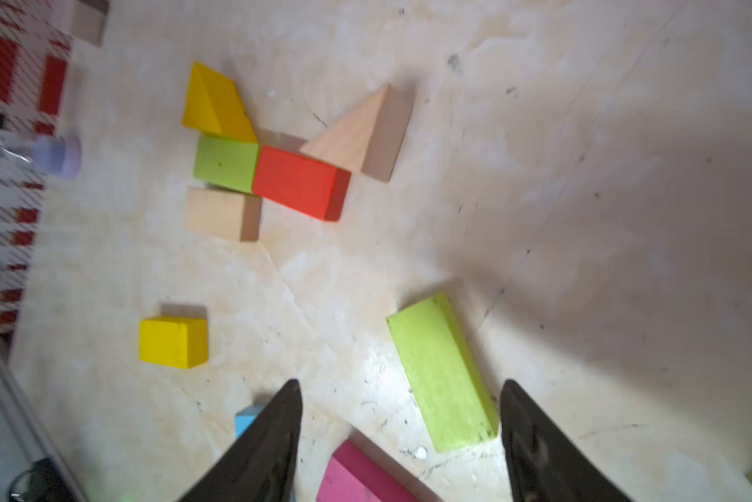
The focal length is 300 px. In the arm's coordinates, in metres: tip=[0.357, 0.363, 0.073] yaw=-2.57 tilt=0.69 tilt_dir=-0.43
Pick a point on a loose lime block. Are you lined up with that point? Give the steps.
Loose lime block: at (441, 375)
Spot straight below the gripper: (438, 360)
Gap right in the image ~ 0.001 m
Gap up in the image ~ -0.006 m
Image right, in the arm's axes = (cos(yaw), sin(yaw)) = (cos(-2.57), sin(-2.57)) = (-0.841, -0.541)
Image up, in the arm's axes = (-sin(yaw), cos(yaw)) = (0.541, -0.841)
Move = gap right * image right + gap up * image up = 0.001 * (-0.841, -0.541) + (-0.006) * (0.541, -0.841) = (-0.004, 0.005) m
Target = tip + move = (0.357, 0.363) + (-0.004, 0.005) = (0.353, 0.368) m
Length of the move = sqrt((-0.004)**2 + 0.005**2) = 0.006 m
Lined up (within 0.02 m)? 0.006 < 0.02, so yes
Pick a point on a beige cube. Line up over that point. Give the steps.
Beige cube: at (84, 9)
Spot straight below the gripper: (438, 360)
Gap right in the image ~ -0.342 m
Gap up in the image ~ 0.264 m
Image right, in the arm's axes = (cos(yaw), sin(yaw)) = (cos(-2.57), sin(-2.57)) = (-0.841, -0.541)
Image up, in the arm's axes = (-sin(yaw), cos(yaw)) = (0.541, -0.841)
Move = gap right * image right + gap up * image up = -0.342 * (-0.841, -0.541) + 0.264 * (0.541, -0.841) = (0.430, -0.037) m
Target = tip + move = (0.357, 0.363) + (0.430, -0.037) = (0.787, 0.326) m
Length of the move = sqrt(0.430**2 + (-0.037)**2) = 0.432 m
Lined up before the move (within 0.02 m)? 0.432 >= 0.02, so no
